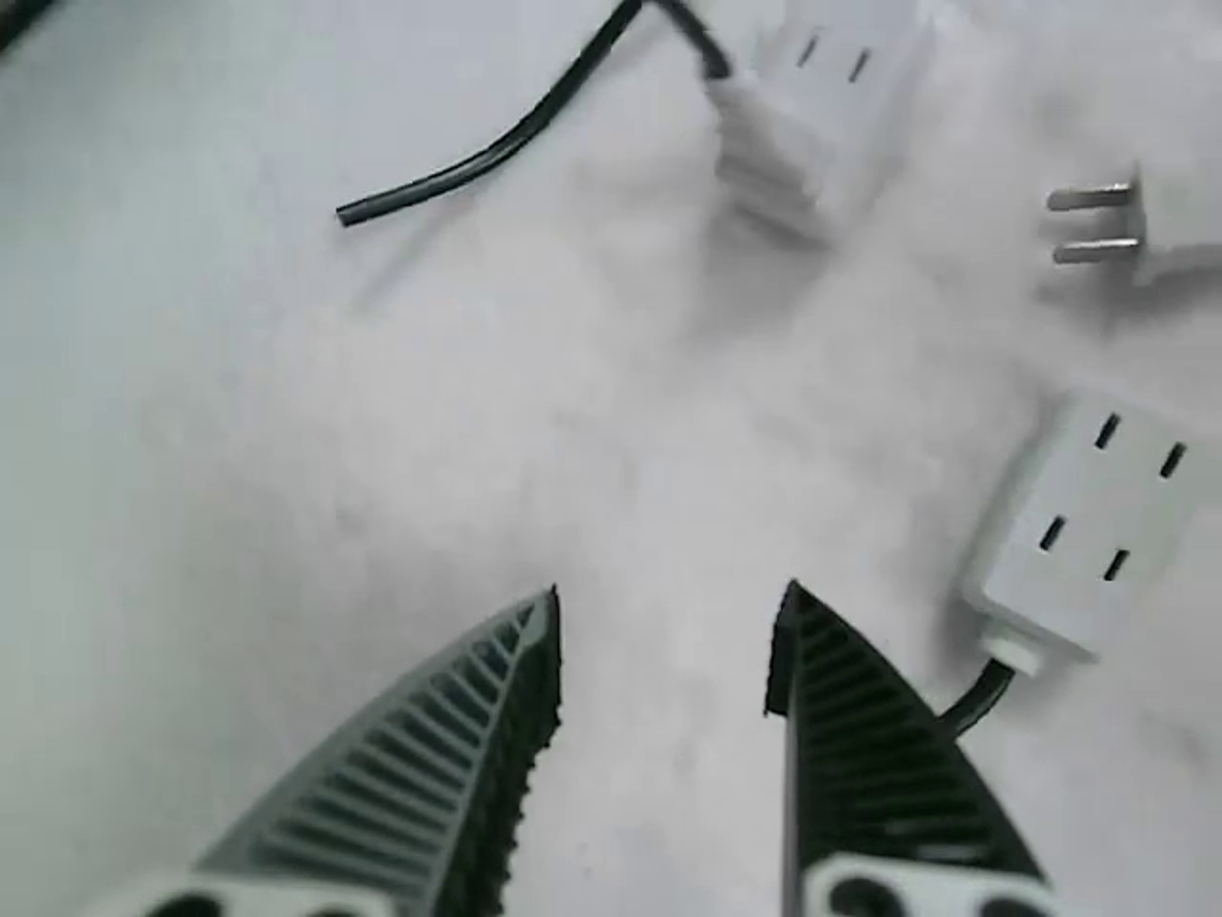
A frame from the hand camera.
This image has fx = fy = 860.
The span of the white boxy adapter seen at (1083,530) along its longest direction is 5.2 centimetres.
